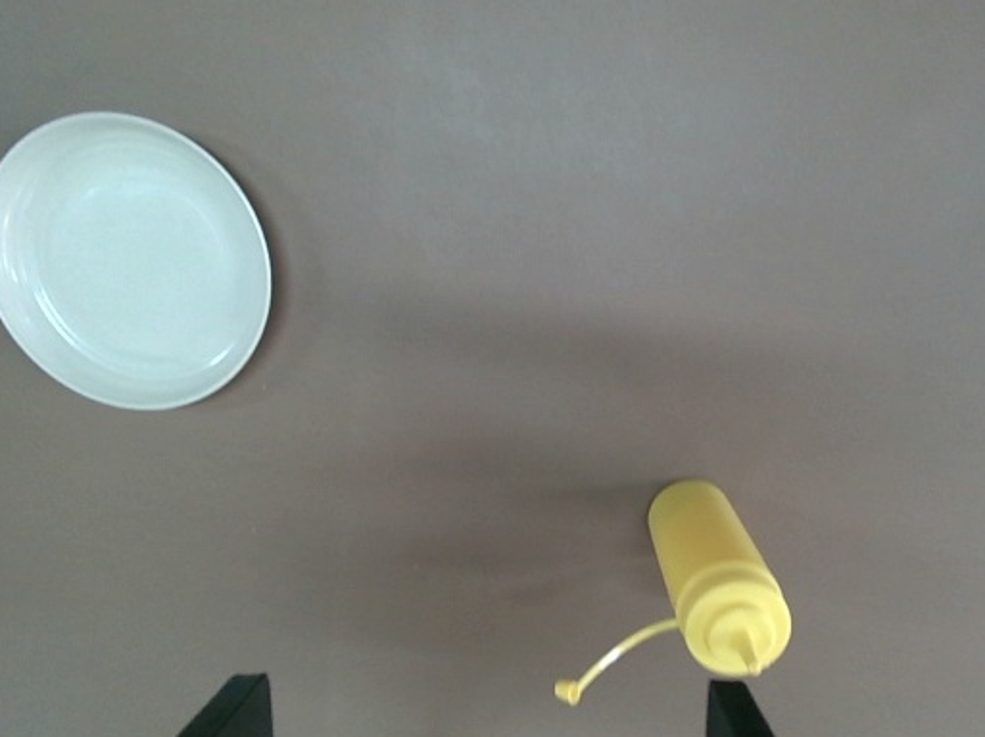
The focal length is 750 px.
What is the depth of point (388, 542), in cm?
59.1
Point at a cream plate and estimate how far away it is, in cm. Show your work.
Location: (123, 246)
Opposite edges: (124, 116), (124, 407)
Size in pixels = 407 - 116 = 291 px
True size: about 20.0 cm
Depth = focal length * true size / size in pixels = 750 * 20.0 / 291 = 51.5 cm
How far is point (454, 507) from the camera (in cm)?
58.2
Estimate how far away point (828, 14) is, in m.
0.481
